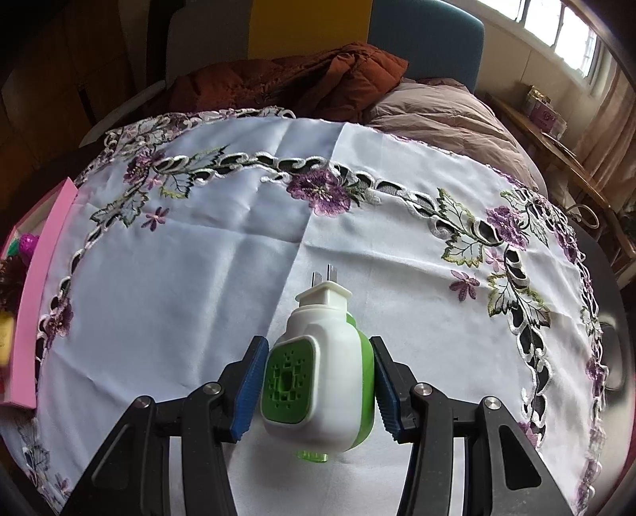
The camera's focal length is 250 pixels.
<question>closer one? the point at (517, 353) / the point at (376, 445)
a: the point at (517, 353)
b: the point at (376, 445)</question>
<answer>b: the point at (376, 445)</answer>
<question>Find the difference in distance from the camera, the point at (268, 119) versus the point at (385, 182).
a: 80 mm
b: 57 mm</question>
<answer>b: 57 mm</answer>
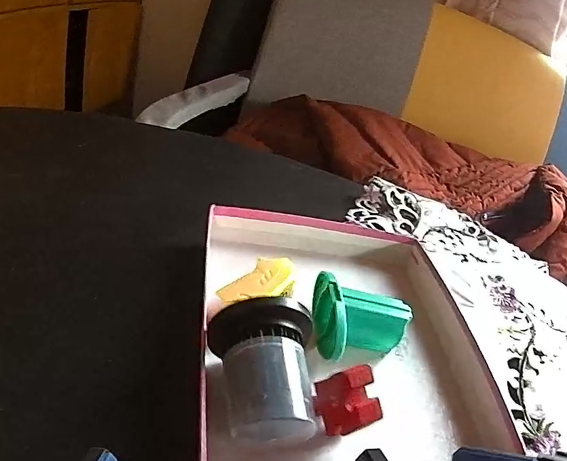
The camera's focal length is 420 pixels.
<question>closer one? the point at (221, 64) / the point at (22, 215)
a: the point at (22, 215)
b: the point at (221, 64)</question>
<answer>a: the point at (22, 215)</answer>
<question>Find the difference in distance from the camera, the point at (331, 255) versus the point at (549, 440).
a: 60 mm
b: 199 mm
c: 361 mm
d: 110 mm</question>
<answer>d: 110 mm</answer>
